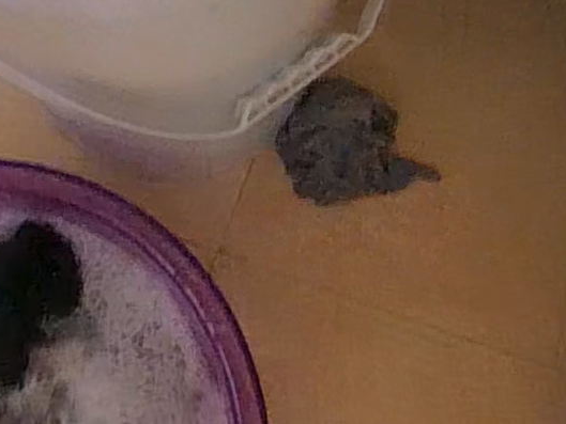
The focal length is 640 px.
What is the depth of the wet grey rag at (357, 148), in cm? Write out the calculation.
Opposite edges: (285, 171), (438, 171)
True span ≈ 13.4 cm
Span in pixels = 438 - 285 = 153 px
Distance = focal length × true span / span in pixels = 640 × 13.4 / 153 = 56.1 cm
